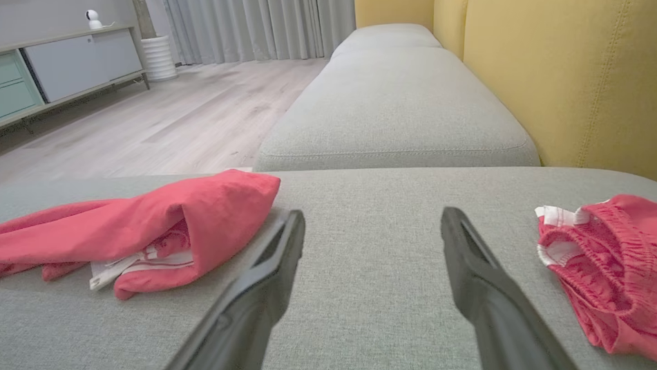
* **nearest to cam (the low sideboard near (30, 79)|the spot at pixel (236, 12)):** the low sideboard near (30, 79)
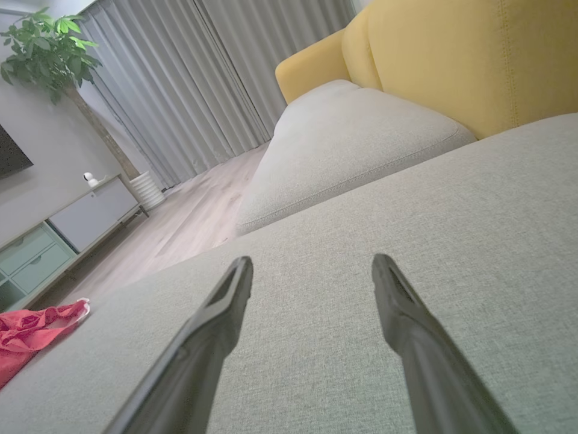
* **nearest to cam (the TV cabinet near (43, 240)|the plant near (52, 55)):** the TV cabinet
